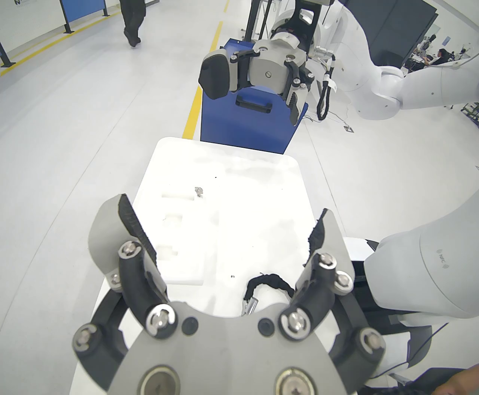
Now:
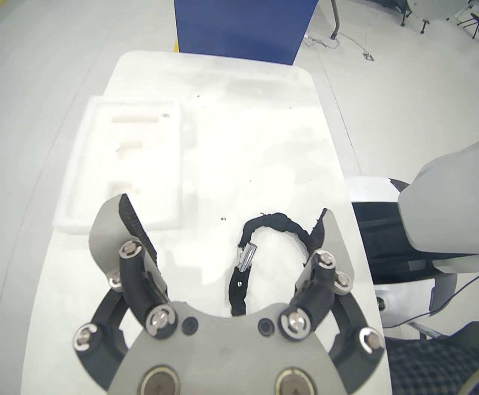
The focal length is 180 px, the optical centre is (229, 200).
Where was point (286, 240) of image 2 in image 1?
[279, 295]
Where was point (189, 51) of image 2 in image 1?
[209, 141]
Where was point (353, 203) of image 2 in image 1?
hidden
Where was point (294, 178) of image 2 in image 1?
[285, 246]
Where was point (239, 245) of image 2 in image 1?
[244, 298]
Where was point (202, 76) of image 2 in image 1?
[219, 161]
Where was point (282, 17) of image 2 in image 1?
[278, 125]
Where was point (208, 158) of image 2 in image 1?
[223, 227]
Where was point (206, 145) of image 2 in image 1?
[221, 217]
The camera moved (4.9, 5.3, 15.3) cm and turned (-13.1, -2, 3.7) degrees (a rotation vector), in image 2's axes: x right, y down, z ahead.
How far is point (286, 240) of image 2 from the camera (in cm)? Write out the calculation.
Match in image 1: (279, 295)
Lens distortion: small
Corrected for the turn = (279, 295) rotated by (13.1, 2, -3.7) degrees = (286, 245)
Parallax in y = 245 - 240 = 5 px, too small to triangulate
Depth by eye ≈ 34.5 cm
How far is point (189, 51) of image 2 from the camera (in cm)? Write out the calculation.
Match in image 1: (209, 141)
Lens distortion: too large to triangulate
Depth by eye ≈ 60.1 cm
